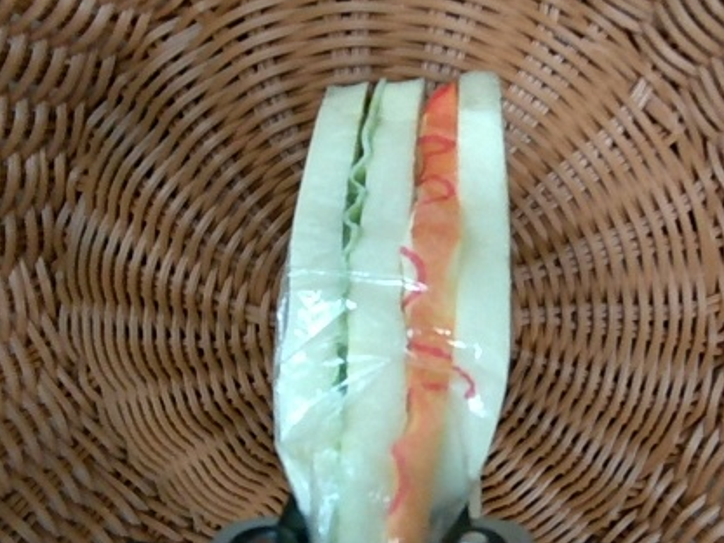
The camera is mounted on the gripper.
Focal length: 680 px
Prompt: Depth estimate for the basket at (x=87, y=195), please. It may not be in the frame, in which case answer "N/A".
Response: 22.3 centimeters

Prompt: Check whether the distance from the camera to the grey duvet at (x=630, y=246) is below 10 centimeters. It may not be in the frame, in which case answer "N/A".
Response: N/A

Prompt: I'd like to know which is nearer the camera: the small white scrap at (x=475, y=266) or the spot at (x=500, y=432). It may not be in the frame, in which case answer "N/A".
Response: N/A

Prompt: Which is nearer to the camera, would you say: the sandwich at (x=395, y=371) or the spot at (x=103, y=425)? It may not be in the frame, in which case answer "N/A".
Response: the sandwich at (x=395, y=371)

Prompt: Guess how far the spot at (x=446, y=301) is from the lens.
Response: 14.2 centimeters

